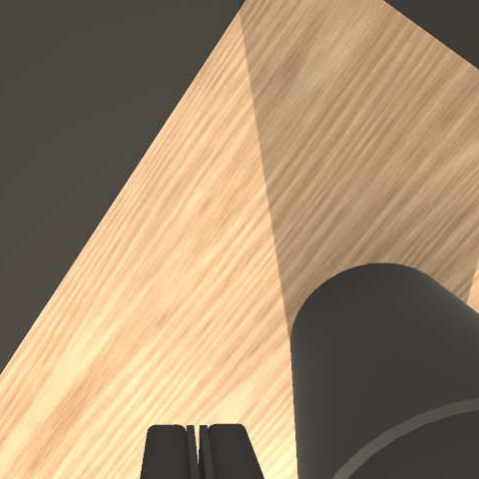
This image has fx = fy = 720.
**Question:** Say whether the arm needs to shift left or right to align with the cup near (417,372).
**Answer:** Looks like right.

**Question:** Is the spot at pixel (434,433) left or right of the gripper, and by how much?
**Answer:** 3.3 in right, more or less.

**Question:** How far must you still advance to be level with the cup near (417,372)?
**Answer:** 0.8 in ahead.

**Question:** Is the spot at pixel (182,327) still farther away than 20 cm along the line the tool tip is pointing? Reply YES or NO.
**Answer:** NO

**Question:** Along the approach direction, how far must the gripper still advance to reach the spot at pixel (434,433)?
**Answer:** 2.9 in in the pointing direction.

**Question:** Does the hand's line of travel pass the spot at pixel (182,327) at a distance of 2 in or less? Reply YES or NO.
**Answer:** YES

